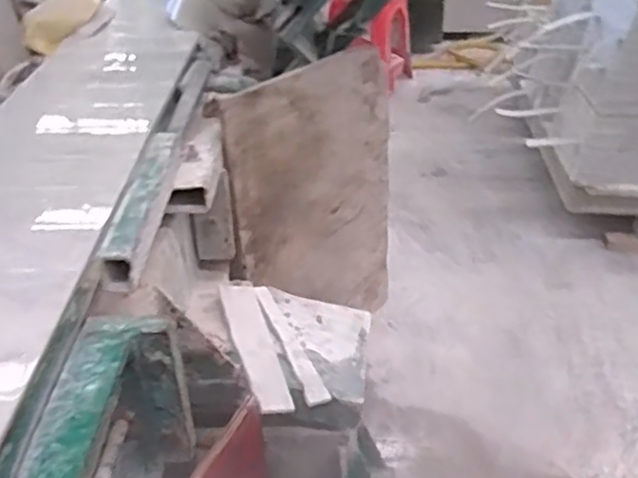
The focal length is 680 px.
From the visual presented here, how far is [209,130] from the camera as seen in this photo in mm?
1286

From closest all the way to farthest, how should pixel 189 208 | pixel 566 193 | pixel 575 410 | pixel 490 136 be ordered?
pixel 189 208
pixel 575 410
pixel 566 193
pixel 490 136

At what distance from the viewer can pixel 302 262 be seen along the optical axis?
1560 millimetres

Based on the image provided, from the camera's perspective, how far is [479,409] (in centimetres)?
160.7

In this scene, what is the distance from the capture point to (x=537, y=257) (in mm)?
2120

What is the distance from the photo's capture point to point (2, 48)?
1575mm

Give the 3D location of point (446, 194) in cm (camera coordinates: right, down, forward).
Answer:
(44.9, -15.5, 239.9)

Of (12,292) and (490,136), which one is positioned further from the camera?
(490,136)

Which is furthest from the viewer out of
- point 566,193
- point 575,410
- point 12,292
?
point 566,193

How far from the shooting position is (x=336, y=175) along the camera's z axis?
5.118 feet

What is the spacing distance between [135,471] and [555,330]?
1305 mm

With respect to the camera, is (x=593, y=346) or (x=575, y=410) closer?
(x=575, y=410)

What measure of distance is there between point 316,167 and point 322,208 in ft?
0.36

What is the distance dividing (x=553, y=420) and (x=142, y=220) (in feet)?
3.43

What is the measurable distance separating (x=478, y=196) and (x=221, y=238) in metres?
1.31

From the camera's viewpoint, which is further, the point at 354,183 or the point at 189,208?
the point at 354,183

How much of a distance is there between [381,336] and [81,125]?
2.943 ft

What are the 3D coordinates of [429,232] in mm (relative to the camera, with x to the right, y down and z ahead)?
(365, -20, 2247)

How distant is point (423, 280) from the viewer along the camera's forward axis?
199.6cm

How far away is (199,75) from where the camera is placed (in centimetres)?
133.5

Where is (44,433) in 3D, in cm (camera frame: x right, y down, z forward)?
(-26.6, 18.9, 65.9)

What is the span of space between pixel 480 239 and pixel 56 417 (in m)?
1.73

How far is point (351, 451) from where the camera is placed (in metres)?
1.32
